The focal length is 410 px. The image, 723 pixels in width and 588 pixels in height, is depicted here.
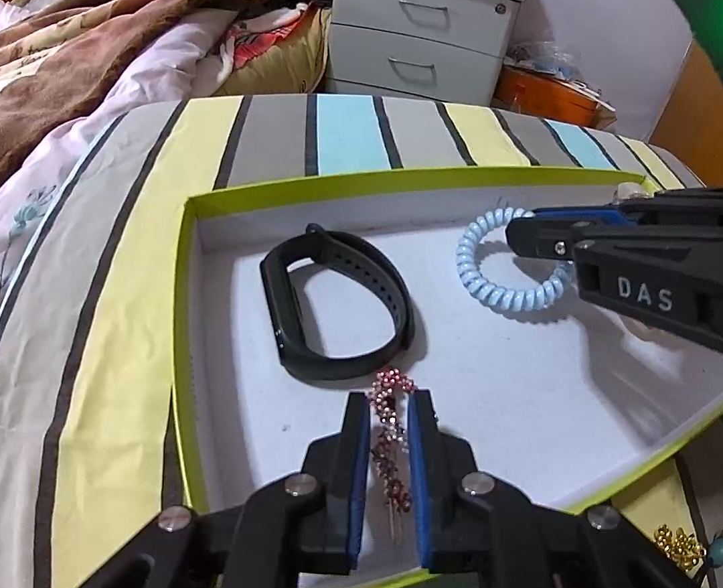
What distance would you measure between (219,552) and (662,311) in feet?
0.369

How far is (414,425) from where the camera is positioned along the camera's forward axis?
0.103 m

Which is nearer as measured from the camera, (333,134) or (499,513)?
(499,513)

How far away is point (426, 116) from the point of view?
0.968ft

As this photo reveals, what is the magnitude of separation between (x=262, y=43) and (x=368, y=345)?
75.4 centimetres

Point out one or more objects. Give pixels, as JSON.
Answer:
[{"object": "black fitness band", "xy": [336, 303]}, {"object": "hair tie", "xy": [500, 266]}, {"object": "pink beaded bracelet", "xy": [391, 441]}]

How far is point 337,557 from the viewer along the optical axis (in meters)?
0.066

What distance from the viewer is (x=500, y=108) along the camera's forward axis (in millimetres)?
982

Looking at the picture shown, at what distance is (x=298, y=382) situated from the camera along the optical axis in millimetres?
145

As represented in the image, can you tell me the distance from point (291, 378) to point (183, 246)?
0.064 metres

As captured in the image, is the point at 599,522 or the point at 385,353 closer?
the point at 599,522

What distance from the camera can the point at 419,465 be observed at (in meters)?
0.087

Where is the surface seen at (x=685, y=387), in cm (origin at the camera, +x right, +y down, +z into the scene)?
(16.3, 4.7, 15.6)

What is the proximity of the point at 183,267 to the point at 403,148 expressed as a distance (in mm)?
174

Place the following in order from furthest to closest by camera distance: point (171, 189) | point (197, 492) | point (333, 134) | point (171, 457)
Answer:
point (333, 134) → point (171, 189) → point (171, 457) → point (197, 492)

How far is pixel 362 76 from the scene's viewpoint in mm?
847

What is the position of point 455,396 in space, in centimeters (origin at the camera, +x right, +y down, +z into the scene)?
(3.5, 3.8, 14.7)

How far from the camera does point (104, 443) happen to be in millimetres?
120
